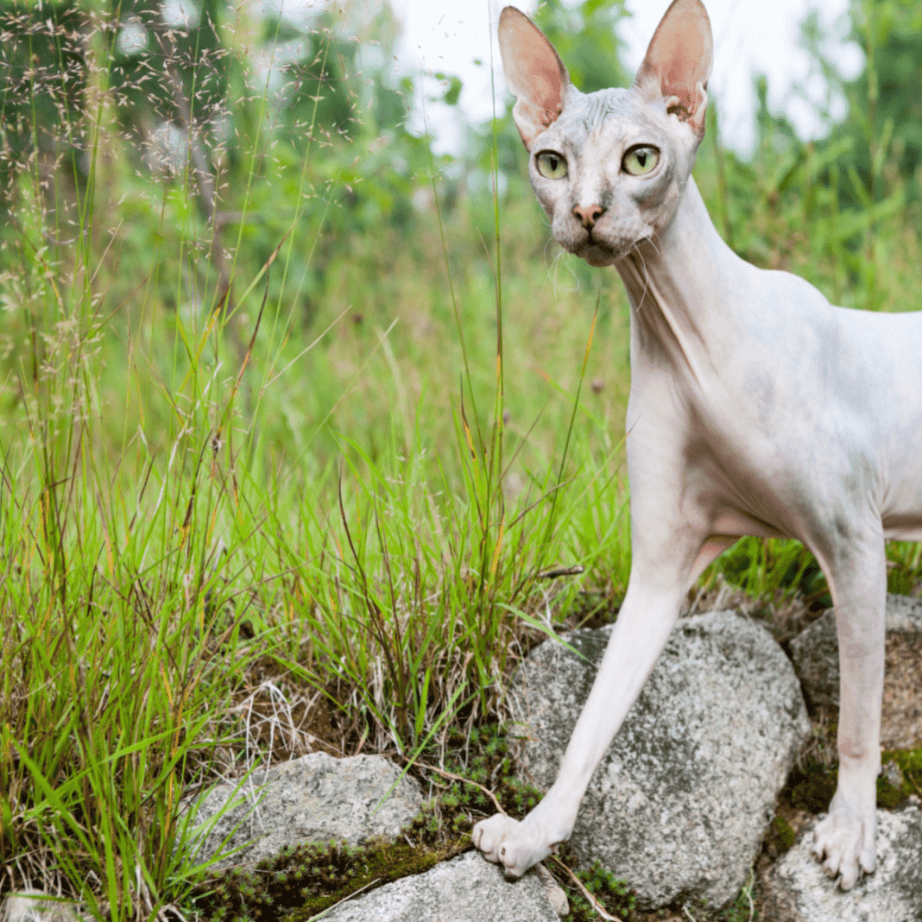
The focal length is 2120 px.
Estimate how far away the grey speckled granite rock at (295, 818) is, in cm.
110.9
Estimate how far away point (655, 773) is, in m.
1.183
